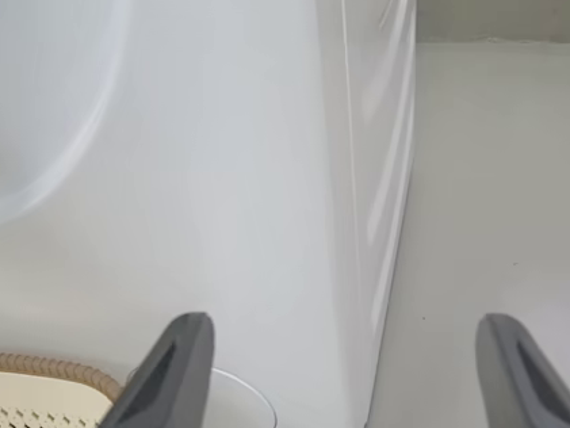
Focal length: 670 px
Is the washing machine at (215, 77) farther from the camera than the spot at pixel (81, 179), or is it the other way around?
Answer:
the spot at pixel (81, 179)
Work out whether the spot at pixel (169, 400) or the spot at pixel (295, 113) is the more distant one.
Answer:
the spot at pixel (295, 113)
Compute the depth of the spot at pixel (157, 279) in camera coordinates. I need it in millimetres.
Answer:
368mm
From where the camera stands, is the spot at pixel (501, 27) or the spot at pixel (360, 263) closer?
Answer:
the spot at pixel (360, 263)
what is distance of the spot at pixel (91, 214) to the camera
I need it in millimetres.
Answer:
346mm
Between the washing machine at (215, 77) and the spot at pixel (91, 214), what's the distance (millimetres)?
Answer:
115mm
